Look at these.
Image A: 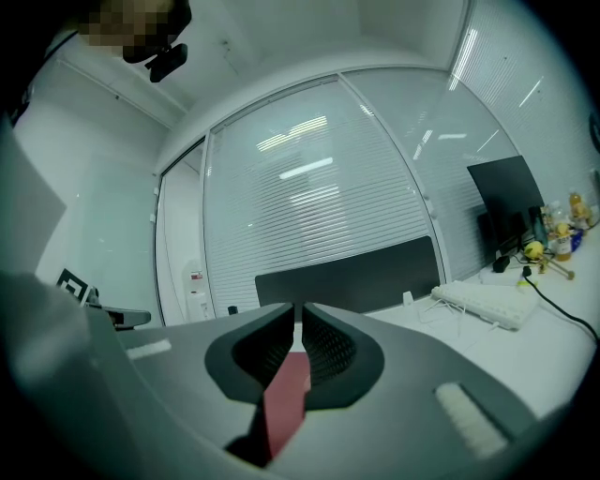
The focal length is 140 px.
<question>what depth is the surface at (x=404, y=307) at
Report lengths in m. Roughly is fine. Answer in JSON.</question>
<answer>{"answer_m": 0.43}</answer>
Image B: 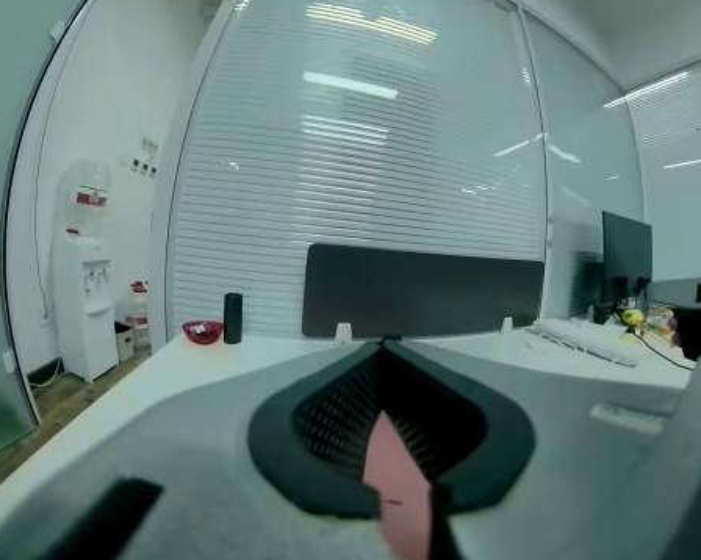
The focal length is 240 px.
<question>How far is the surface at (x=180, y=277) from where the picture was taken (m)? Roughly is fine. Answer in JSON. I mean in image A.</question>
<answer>{"answer_m": 1.50}</answer>
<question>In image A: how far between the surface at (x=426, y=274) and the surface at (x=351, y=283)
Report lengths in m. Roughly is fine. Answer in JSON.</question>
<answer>{"answer_m": 0.31}</answer>
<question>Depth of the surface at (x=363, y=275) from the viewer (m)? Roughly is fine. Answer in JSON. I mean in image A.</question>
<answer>{"answer_m": 0.51}</answer>
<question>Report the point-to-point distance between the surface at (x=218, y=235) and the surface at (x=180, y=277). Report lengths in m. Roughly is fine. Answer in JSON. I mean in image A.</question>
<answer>{"answer_m": 1.40}</answer>
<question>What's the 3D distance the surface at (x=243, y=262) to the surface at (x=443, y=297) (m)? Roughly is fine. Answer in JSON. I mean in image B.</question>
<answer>{"answer_m": 0.54}</answer>
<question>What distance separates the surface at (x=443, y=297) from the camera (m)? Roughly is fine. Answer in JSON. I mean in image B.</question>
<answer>{"answer_m": 0.63}</answer>
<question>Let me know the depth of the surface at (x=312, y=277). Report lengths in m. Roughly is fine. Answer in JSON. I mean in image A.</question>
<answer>{"answer_m": 0.57}</answer>
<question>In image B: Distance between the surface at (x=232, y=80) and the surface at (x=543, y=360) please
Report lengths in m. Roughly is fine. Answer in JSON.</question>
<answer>{"answer_m": 1.13}</answer>
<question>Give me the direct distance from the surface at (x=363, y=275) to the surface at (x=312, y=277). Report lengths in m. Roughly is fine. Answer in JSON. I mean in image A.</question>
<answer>{"answer_m": 0.20}</answer>
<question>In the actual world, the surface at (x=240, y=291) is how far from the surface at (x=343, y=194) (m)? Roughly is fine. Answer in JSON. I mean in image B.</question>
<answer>{"answer_m": 0.37}</answer>
